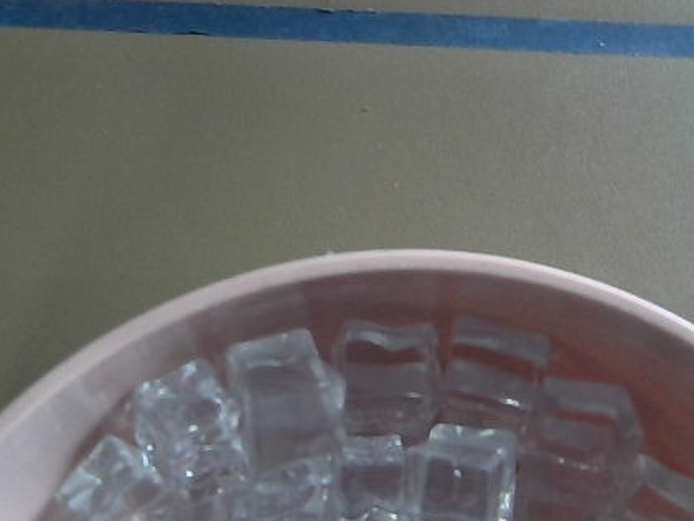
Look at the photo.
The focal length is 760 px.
- which nearer point (18, 497) vs point (14, 70): point (18, 497)
- point (190, 164) distance from lens (centimetres): 23
- point (689, 18) range from camera (centimetres): 23
- point (567, 103) range from camera (centimetres): 23
- depth at point (379, 248) (centimetres): 23
- estimated depth of point (103, 279) (centimetres): 23
